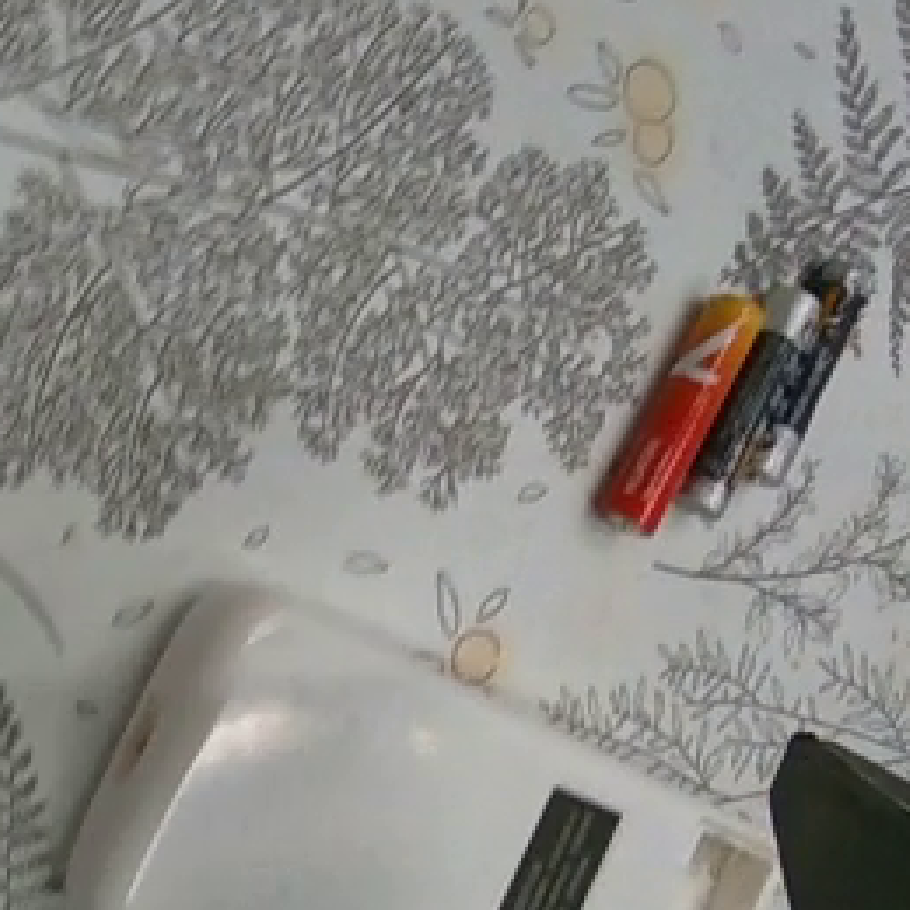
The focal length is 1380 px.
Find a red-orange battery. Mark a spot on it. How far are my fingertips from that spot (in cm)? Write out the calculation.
Where the fingertips would meet: at (376, 767), depth ≈ 14.9 cm
Red-orange battery: at (645, 481), depth ≈ 22.7 cm
Ahead = object depth − fingertip depth = 22.7 − 14.9 = 7.8 cm
Right of the fingertips ≈ 4.4 cm
Down from the fingertips ≈ -3.8 cm
Total distance = √(ahead² + right² + down²) = √(7.8² + 4.4² + (-3.8)²) = 9.7 cm
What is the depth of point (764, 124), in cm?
23.7
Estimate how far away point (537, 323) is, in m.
0.22
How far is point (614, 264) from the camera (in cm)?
22.5
